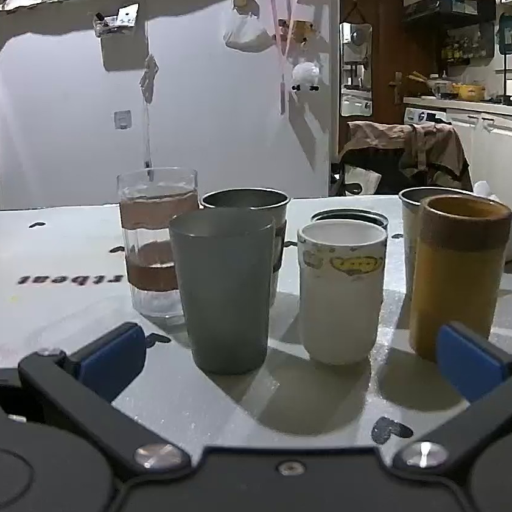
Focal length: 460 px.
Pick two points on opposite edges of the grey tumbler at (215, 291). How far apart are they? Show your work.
Real size ≈ 6.4 cm
Edge pixels: (179, 291), (268, 291)
Size in pixels = 268 − 179 = 89 px
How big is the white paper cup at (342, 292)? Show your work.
Real size ≈ 11.1 cm
Edge pixels: (342, 219), (342, 364)
Size in pixels = 364 − 219 = 145 px
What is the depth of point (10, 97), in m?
1.236
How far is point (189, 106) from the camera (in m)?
1.346
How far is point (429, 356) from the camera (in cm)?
33.5
